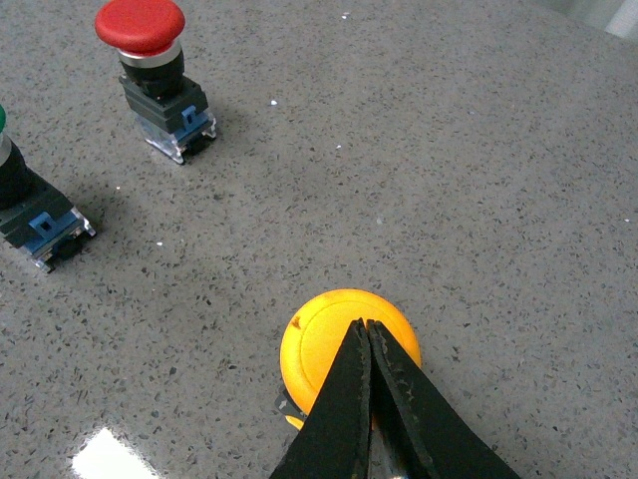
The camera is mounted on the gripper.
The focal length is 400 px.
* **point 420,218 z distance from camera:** 23.0 cm.
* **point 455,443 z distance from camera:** 6.1 cm.
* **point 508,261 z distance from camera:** 21.9 cm.
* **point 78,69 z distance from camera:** 27.1 cm.
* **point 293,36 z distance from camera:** 31.2 cm.
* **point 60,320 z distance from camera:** 18.1 cm.
